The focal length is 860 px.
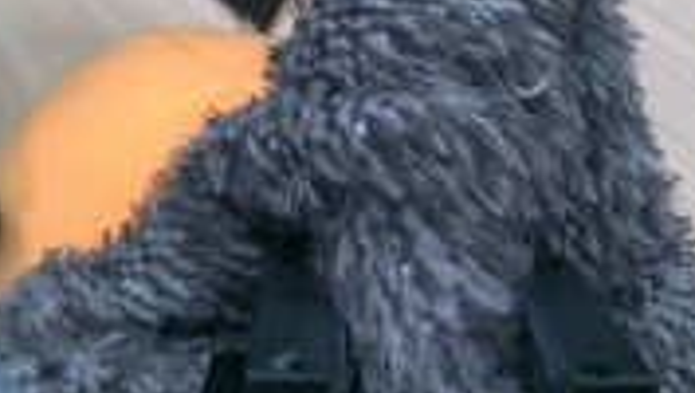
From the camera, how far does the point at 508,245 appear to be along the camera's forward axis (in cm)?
8.5

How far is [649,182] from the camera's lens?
95mm

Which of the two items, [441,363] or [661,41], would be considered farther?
[661,41]

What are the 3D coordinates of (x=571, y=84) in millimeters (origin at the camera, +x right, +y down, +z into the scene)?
(23, -12, 91)

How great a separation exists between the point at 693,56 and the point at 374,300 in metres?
0.297

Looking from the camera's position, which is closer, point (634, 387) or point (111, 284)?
point (634, 387)

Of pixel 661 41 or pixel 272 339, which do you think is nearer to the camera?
pixel 272 339

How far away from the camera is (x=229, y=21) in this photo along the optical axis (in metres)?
0.333

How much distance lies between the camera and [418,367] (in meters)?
0.078

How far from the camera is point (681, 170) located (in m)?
0.293

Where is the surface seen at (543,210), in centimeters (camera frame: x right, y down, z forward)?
(2.0, 0.2, 8.8)

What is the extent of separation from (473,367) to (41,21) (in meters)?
0.290

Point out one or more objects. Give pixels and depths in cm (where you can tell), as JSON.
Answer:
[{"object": "cloth", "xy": [457, 108], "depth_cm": 8.3}, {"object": "orange", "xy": [107, 143]}]

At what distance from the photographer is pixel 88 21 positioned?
0.329m

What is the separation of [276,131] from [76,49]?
25.1 cm

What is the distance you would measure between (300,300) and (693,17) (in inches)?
12.69

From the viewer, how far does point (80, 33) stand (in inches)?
12.72

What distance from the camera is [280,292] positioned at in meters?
0.084
